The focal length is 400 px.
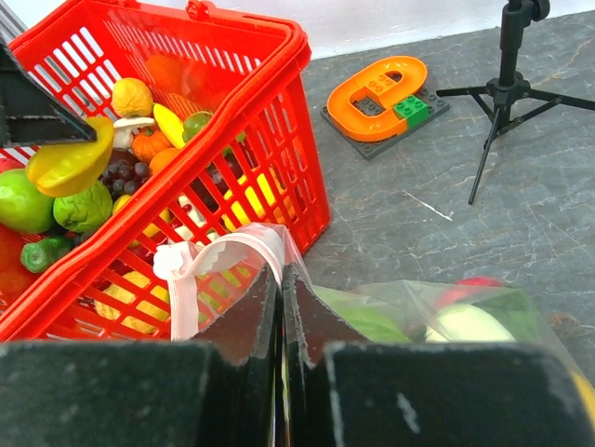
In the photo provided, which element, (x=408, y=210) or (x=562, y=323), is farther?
(x=408, y=210)

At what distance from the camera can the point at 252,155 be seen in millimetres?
346

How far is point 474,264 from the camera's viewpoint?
401 mm

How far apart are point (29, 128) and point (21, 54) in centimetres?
25.2

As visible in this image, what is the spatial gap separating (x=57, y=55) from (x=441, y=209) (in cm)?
56.2

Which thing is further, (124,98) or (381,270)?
(124,98)

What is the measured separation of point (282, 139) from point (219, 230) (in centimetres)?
9.3

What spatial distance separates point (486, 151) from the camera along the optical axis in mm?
430

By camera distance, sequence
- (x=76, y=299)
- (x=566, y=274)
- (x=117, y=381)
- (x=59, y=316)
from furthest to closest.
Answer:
(x=566, y=274)
(x=76, y=299)
(x=59, y=316)
(x=117, y=381)

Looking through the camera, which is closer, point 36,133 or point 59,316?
point 59,316

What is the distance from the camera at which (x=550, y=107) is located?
43.9 centimetres

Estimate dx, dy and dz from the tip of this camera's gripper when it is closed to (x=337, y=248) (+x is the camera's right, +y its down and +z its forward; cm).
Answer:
(5.2, 1.1, 31.2)

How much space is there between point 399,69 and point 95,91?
442mm

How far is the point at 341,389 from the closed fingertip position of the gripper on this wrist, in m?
0.119

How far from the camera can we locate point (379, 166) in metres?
0.509

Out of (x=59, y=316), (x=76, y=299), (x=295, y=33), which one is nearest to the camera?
(x=59, y=316)

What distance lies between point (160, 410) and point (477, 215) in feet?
1.466

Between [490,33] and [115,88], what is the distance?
1.803ft

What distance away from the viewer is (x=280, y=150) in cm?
33.8

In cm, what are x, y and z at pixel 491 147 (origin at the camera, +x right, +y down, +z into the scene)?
(22.4, -8.8, 47.1)

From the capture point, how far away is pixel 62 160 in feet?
1.195

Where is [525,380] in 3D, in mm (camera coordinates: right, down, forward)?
(18, 12, 32)

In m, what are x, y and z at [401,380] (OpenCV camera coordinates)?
(0.008, 0.012, 0.032)

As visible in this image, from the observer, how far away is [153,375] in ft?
0.102

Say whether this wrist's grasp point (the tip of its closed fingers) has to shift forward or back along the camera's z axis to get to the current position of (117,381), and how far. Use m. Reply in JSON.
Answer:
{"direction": "back", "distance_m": 0.119}

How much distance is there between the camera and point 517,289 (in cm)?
37.0

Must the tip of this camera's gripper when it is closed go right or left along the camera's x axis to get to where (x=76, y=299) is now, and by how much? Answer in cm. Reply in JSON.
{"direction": "left", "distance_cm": 13.9}
